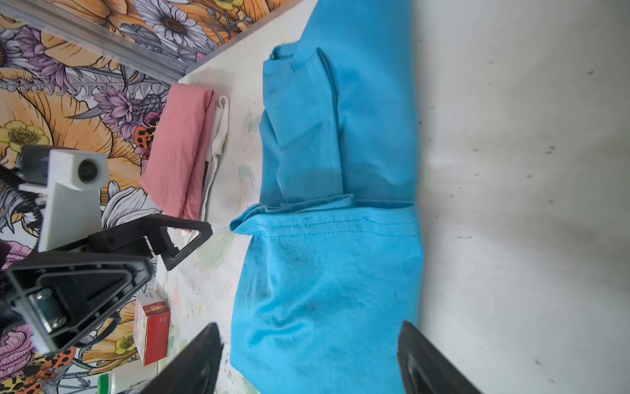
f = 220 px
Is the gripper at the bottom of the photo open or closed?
The gripper is open, with its two fingers apart.

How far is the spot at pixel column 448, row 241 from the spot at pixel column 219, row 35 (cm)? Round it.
I'd say 49 centimeters.

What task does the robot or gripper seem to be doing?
Folding cloth or clothes.

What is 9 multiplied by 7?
9 multiplied by 7 is 63.

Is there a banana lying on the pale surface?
No, there is no banana in view.

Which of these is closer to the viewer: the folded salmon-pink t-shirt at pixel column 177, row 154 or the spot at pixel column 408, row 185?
The spot at pixel column 408, row 185 is the nearer one.

